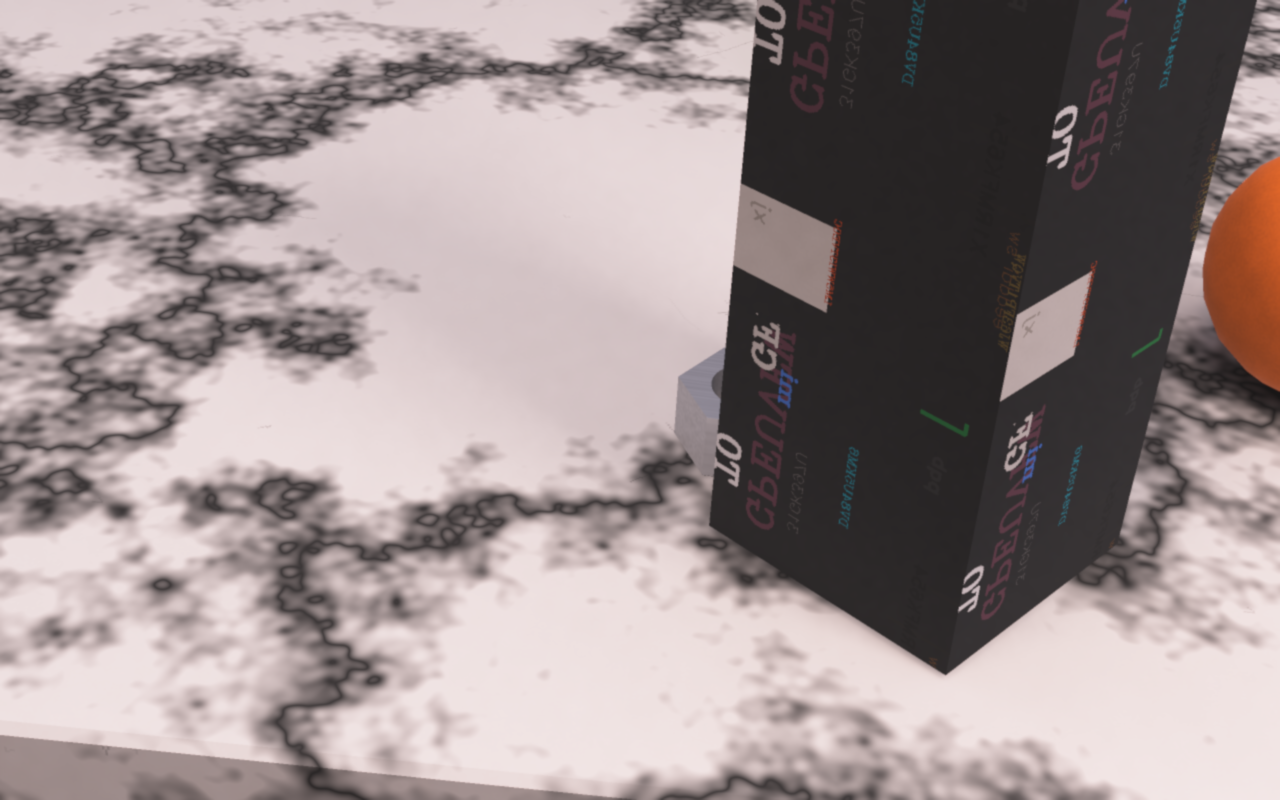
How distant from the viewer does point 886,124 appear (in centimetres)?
32.4

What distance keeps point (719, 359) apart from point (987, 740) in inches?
4.90

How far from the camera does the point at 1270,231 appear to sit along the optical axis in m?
0.436

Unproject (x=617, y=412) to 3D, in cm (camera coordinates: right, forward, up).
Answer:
(-0.6, 44.5, -0.3)

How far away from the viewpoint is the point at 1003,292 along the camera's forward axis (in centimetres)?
31.9

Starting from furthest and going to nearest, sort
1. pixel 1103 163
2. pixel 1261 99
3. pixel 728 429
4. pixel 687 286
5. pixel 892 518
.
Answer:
pixel 1261 99 → pixel 687 286 → pixel 728 429 → pixel 892 518 → pixel 1103 163

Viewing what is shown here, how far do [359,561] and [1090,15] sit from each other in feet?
0.645

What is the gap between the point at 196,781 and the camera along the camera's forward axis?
1.136 feet

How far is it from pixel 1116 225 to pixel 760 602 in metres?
0.113

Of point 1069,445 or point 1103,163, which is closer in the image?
point 1103,163

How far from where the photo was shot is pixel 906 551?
0.362 meters

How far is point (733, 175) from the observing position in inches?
22.03

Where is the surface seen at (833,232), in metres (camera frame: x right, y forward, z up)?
(0.038, 0.344, 0.033)

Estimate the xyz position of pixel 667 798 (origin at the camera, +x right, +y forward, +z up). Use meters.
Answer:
(0.005, 0.338, -0.077)

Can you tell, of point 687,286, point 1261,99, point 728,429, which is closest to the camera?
point 728,429

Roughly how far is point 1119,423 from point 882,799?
0.099 metres

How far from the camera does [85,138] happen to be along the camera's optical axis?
558mm

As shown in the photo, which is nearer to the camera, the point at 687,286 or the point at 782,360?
the point at 782,360

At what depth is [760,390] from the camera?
376mm

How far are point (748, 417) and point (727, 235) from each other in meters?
0.153

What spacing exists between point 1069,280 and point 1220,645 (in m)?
0.103

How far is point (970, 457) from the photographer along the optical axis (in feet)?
1.116
